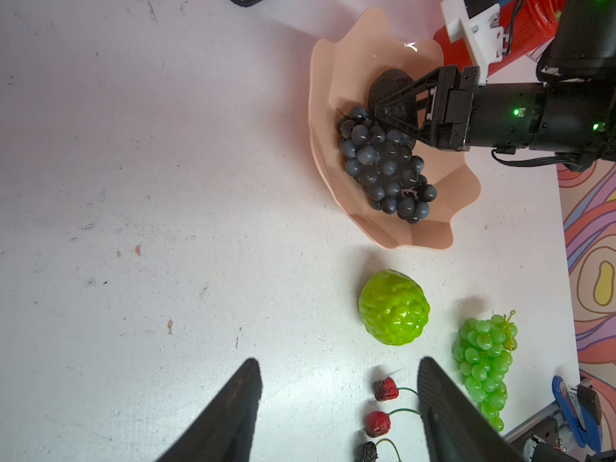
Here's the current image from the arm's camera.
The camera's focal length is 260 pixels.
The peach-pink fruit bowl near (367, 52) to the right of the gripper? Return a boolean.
True
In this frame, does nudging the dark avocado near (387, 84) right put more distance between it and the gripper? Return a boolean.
True
